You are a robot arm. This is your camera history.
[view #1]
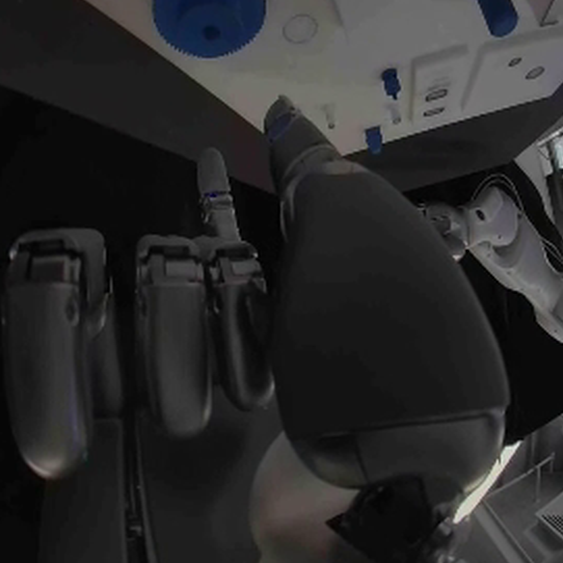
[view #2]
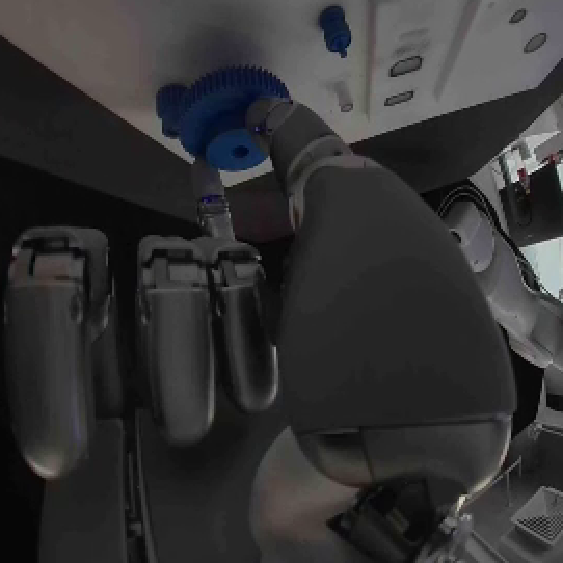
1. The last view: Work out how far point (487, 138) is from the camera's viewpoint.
The depth is 34.6 cm.
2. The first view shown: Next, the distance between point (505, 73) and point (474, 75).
It comes to 4.2 cm.
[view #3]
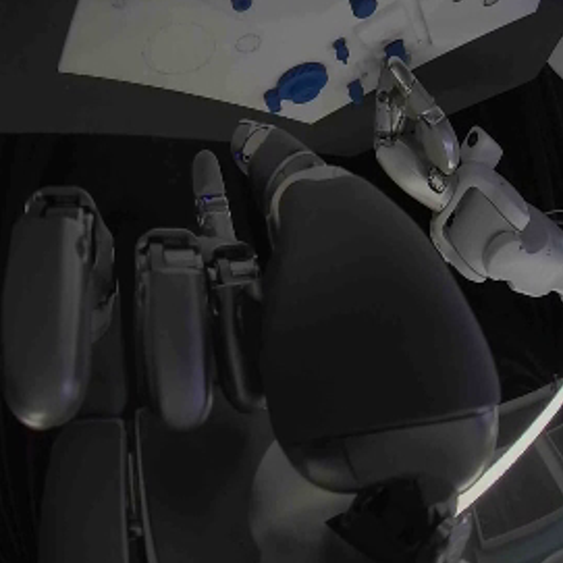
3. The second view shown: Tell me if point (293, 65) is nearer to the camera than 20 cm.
yes
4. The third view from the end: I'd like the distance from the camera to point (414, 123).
Approximately 28.8 cm.
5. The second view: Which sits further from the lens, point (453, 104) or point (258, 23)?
I'd go with point (453, 104).
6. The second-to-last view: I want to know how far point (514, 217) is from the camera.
132.0 cm.
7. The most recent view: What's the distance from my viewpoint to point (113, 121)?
That's 26.0 cm.
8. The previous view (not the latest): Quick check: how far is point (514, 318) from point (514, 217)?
Around 140.5 cm, point to point.
